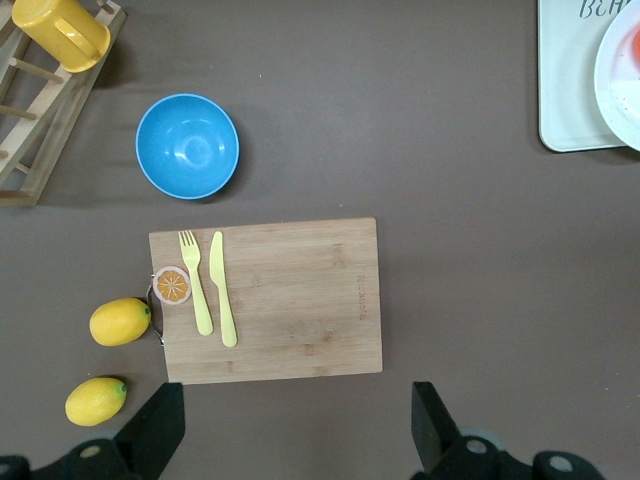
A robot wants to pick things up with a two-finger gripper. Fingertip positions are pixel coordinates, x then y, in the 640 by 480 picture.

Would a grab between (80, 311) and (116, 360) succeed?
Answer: No

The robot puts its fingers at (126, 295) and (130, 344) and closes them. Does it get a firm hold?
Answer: Yes

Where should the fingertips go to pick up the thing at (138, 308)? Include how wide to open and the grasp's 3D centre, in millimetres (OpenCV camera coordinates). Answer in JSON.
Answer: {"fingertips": [[105, 294], [141, 343]], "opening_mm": 87, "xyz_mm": [-288, 109, 557]}

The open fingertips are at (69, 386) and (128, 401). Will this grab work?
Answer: Yes

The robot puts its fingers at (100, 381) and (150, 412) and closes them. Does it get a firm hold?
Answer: No

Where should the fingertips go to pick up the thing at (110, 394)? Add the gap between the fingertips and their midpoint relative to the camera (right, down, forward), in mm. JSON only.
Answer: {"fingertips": [[76, 378], [120, 418]], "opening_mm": 88, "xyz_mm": [-336, 232, 575]}

